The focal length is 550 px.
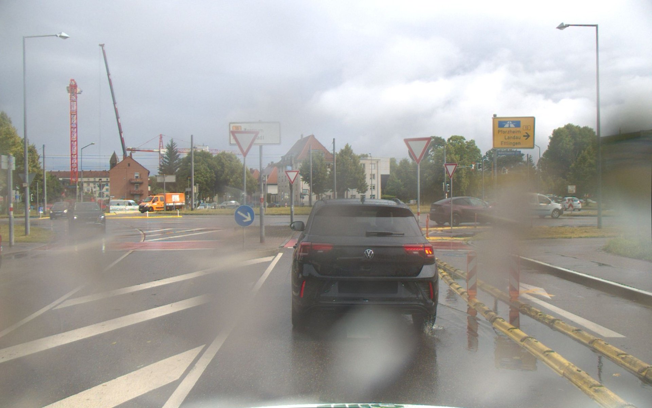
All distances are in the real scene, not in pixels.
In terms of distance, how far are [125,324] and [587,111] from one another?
17.7m

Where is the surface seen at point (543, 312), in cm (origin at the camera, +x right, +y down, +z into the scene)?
(317, 160, 819)

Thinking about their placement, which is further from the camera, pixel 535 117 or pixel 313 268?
pixel 535 117

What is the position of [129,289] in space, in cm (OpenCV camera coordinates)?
(-368, 154, 1000)

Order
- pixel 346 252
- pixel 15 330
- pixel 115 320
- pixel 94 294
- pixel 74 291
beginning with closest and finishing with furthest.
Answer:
1. pixel 346 252
2. pixel 15 330
3. pixel 115 320
4. pixel 94 294
5. pixel 74 291

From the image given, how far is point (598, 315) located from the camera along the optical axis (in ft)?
25.4

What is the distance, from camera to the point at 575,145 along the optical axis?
753 inches

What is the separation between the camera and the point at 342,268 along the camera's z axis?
6083mm

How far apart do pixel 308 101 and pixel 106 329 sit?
14015 millimetres

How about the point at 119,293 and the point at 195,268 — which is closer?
the point at 119,293

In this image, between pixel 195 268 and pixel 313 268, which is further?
pixel 195 268

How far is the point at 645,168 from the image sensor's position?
7162 cm

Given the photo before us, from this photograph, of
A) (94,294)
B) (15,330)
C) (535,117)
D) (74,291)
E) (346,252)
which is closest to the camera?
(346,252)

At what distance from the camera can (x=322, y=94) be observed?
19695mm

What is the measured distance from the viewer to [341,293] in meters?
6.06

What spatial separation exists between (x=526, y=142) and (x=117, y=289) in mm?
15105

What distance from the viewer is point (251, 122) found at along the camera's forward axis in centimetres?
1982

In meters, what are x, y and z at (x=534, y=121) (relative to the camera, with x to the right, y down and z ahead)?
(7.30, -2.71, 19.69)

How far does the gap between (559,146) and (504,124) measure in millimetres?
2003

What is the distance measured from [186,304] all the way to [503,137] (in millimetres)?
14789

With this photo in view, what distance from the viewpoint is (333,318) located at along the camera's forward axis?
6.00 metres

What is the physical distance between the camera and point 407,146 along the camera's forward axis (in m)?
15.8

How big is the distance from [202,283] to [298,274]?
466 cm
